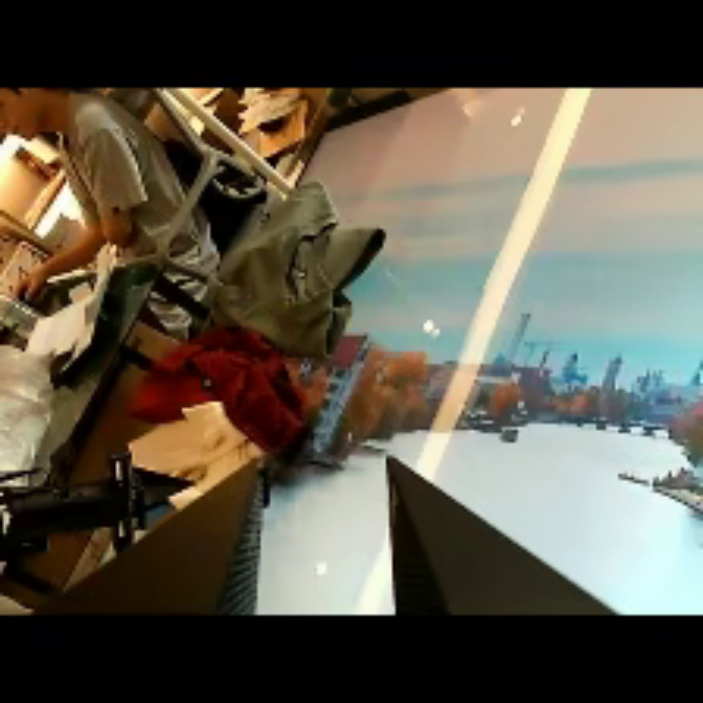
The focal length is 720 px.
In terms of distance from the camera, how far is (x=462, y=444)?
2.215ft

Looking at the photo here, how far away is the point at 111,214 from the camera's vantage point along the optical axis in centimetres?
170.0

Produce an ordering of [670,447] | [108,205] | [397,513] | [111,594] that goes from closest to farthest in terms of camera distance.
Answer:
[111,594]
[397,513]
[670,447]
[108,205]

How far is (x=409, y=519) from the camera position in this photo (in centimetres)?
13.3

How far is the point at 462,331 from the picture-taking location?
757 mm

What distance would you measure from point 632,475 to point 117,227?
1.430 m

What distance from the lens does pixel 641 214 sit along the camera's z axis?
2.187ft

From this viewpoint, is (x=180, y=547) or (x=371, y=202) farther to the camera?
(x=371, y=202)

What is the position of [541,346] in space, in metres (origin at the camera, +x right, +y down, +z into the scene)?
(0.219, -0.041, 0.669)

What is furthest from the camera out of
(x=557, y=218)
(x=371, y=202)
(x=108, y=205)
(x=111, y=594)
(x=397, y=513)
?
(x=108, y=205)

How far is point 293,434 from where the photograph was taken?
0.823m

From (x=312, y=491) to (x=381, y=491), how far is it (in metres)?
0.103

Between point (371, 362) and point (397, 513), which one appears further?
point (371, 362)

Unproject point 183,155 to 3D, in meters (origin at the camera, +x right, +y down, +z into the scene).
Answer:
(-0.324, -0.625, 1.911)

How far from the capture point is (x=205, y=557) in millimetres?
115

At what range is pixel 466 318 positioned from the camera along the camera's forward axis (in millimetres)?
765

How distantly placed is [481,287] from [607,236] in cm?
13.7

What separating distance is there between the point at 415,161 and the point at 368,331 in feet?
0.968

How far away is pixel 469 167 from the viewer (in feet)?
2.995

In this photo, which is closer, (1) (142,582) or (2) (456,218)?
(1) (142,582)

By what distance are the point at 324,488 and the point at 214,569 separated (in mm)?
670

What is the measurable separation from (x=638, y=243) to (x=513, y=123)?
31.6 cm

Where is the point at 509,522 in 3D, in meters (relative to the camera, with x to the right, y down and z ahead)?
(0.169, 0.110, 0.596)
